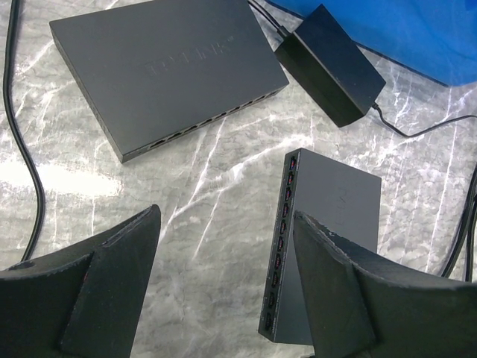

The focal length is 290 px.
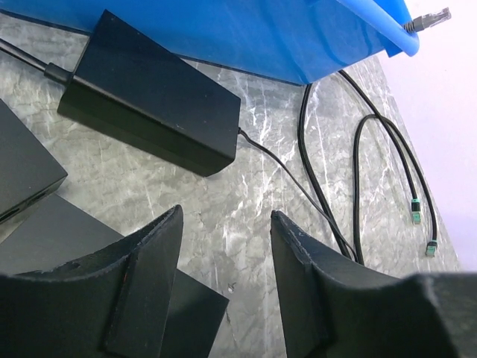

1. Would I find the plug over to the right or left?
Right
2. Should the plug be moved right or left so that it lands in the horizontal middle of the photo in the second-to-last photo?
Left
